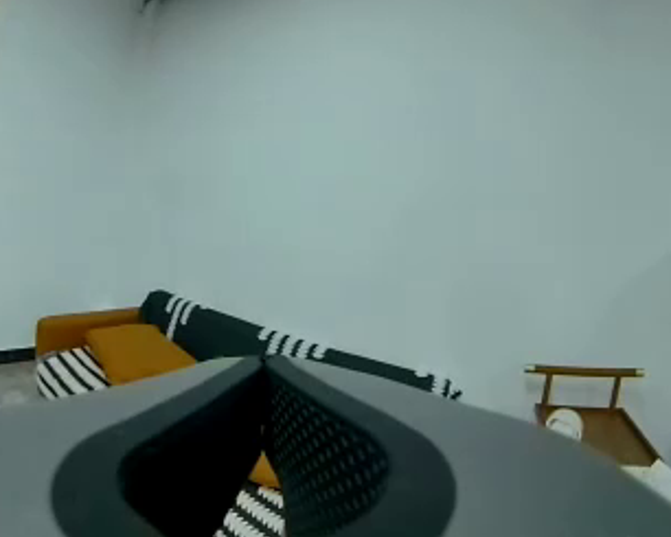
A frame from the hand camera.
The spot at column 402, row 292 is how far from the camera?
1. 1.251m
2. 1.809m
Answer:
1.
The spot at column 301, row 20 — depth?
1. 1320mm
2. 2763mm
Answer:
1.
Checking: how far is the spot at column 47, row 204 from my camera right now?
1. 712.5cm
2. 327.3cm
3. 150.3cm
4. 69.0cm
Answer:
3.
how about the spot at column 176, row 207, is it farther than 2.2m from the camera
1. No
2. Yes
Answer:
1.
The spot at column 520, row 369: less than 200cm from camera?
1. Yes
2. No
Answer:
1.
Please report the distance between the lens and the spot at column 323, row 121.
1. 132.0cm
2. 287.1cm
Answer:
1.
